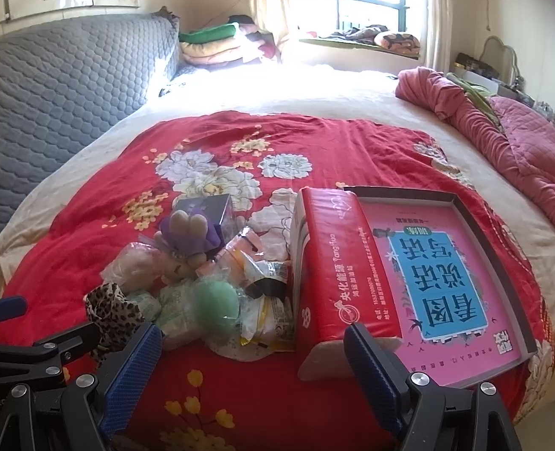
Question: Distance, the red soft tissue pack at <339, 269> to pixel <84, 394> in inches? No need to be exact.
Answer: 8 inches

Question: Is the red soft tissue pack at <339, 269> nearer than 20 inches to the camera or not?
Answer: yes

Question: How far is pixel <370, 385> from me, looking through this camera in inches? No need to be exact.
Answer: 3 inches

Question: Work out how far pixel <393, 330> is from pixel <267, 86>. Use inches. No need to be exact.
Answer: 47 inches

